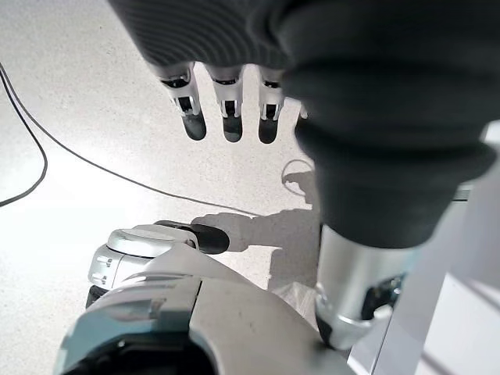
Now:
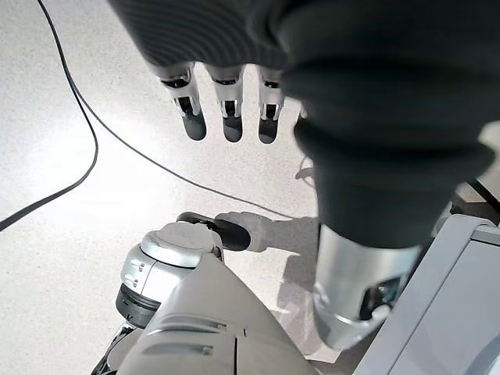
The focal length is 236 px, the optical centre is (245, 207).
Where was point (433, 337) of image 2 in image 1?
[416, 299]
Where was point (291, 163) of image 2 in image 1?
[257, 159]
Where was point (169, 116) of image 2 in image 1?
[127, 127]
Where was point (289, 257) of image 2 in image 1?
[273, 252]
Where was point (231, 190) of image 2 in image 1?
[203, 193]
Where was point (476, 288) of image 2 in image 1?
[444, 244]
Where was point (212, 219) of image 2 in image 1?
[188, 224]
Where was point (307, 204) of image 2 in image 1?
[279, 196]
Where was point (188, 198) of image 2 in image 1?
[158, 206]
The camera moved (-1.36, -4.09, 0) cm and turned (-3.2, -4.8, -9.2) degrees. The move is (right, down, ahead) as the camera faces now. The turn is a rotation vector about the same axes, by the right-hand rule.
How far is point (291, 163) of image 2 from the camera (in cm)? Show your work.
Match in image 1: (257, 159)
Lens distortion: small
With the camera's turn undone = (257, 159) rotated by (3.2, 4.8, 9.2) degrees = (286, 149)
Disparity in y = 149 − 163 = -14 px
Pixels from centre = 149 − 207 = -58 px
Depth = (focal length × move down − pixels from centre × move ahead) ÷ disparity = (236 × (-4.09) − (-58) × 0) ÷ (-14) = (-965.24 − 0) ÷ (-14) = -965.24 ÷ (-14) = 68.9 cm
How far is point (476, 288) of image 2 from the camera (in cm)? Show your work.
Match in image 1: (444, 244)
Lens distortion: small
With the camera's turn undone = (444, 244) rotated by (3.2, 4.8, 9.2) degrees = (469, 268)
Disparity in y = 268 − 288 = -20 px
Pixels from centre = 268 − 207 = 61 px
Depth = (focal length × move down − pixels from centre × move ahead) ÷ disparity = (236 × (-4.09) − 61 × 0) ÷ (-20) = (-965.24 − 0) ÷ (-20) = -965.24 ÷ (-20) = 48.3 cm
